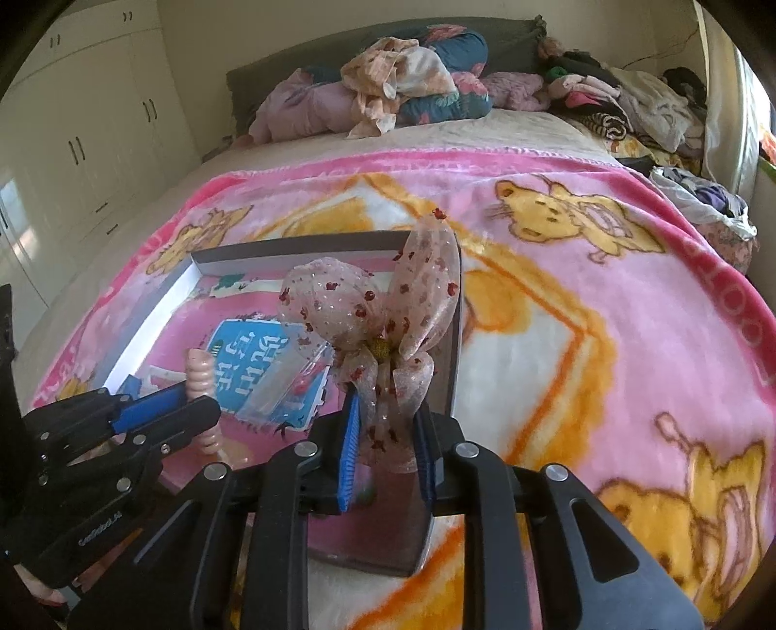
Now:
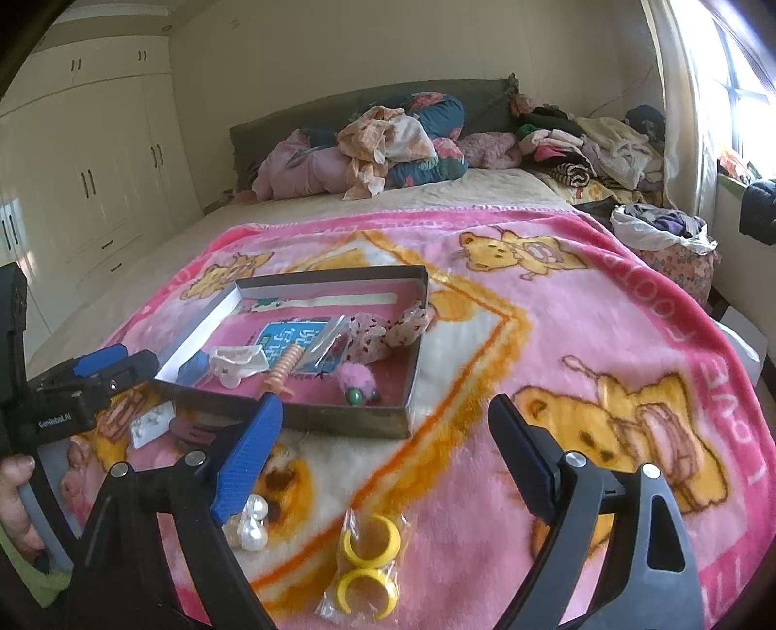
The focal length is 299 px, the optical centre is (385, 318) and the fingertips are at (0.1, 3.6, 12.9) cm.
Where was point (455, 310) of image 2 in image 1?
[498, 308]
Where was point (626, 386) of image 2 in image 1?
[714, 459]
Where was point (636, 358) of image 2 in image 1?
[730, 416]
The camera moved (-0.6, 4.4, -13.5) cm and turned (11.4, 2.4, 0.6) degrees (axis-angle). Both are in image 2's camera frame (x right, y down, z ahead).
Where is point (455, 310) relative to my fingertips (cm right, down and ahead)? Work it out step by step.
Match in image 1: (498, 308)
Lens distortion: small
With the camera's turn undone = (498, 308) rotated by (-11.4, -2.4, -0.6) degrees = (485, 367)
Shift in y = 367 - 310 = 57 px
Pixels from centre = 367 - 318 = 49 px
Depth = (focal length * move down - pixels from centre * move ahead) / shift = (299 * 4.4 - 49 * (-13.5)) / 57 = (1315.6 - (-661.5)) / 57 = 1977.1 / 57 = 34.7 cm
Right of the camera: about 8.3 cm
Down from the camera: about -0.9 cm
Offset = (right, down, depth) - fingertips = (8.3, -0.9, 34.7) - (0.1, 3.6, 12.9) = (8.2, -4.5, 21.8) cm
Between the fingers? no
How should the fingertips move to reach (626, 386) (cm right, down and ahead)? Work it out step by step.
Match in image 1: (714, 459)
Lens distortion: too large to triangulate
Depth: about 20.3 cm
Right of the camera: about 22.3 cm
Down from the camera: about 6.3 cm
Offset = (right, down, depth) - fingertips = (22.3, 6.3, 20.3) - (0.1, 3.6, 12.9) = (22.2, 2.7, 7.4) cm
Between the fingers? no
